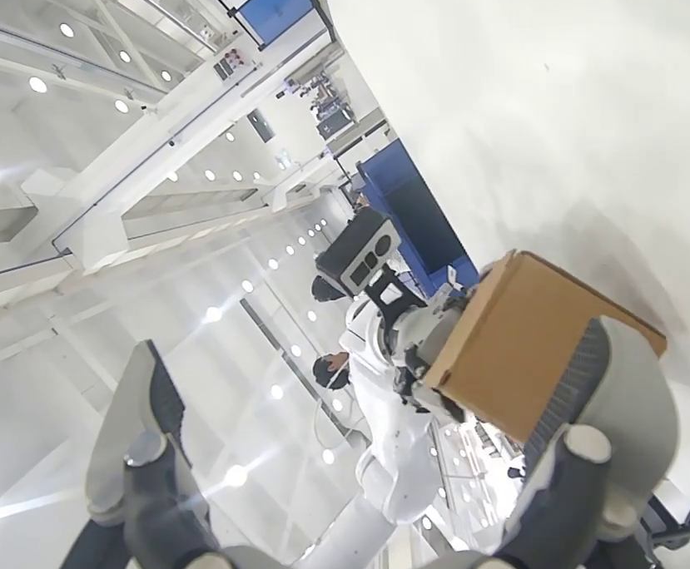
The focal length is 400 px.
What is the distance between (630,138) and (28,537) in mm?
4701

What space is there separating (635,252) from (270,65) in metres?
5.433

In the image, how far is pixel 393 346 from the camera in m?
0.373

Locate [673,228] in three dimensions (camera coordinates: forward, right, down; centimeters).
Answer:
(14.6, 12.3, -2.1)

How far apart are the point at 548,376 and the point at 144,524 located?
187mm

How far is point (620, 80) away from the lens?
0.431ft

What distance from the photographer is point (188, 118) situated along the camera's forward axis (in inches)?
186.98

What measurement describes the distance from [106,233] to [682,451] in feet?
17.716

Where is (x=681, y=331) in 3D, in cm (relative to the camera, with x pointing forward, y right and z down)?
(17.7, 15.6, 2.1)

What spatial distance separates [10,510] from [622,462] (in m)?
4.709

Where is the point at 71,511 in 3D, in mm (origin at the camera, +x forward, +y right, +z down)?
(3451, -2571, 2131)

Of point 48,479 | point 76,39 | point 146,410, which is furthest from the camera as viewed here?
point 76,39

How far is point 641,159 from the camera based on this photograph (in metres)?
0.143

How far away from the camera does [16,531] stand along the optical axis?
3.075m

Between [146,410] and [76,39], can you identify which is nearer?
[146,410]

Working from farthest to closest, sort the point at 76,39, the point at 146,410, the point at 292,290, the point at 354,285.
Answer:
the point at 292,290 → the point at 76,39 → the point at 354,285 → the point at 146,410

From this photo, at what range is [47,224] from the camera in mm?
4514

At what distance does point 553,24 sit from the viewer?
0.148 m

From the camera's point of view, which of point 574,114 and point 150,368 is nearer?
point 150,368

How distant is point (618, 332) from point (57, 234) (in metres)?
5.603

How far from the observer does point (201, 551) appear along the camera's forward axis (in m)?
0.059

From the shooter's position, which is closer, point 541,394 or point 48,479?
point 541,394

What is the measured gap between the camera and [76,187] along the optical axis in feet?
15.037
